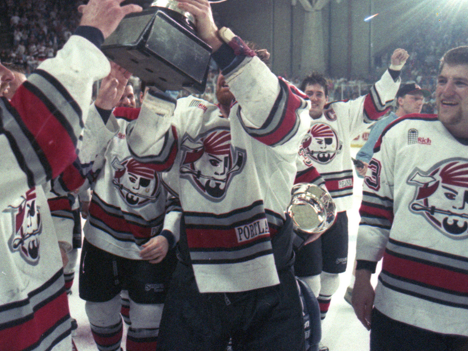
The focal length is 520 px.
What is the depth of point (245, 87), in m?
1.576
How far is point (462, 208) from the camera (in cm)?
176.2
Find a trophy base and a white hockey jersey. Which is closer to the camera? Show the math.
Trophy base: at (160, 50), depth ≈ 140.6 cm
White hockey jersey: at (227, 172), depth ≈ 196.9 cm
Comparison: 140.6 < 196.9
Closer to the camera: trophy base
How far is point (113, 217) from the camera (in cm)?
267.1
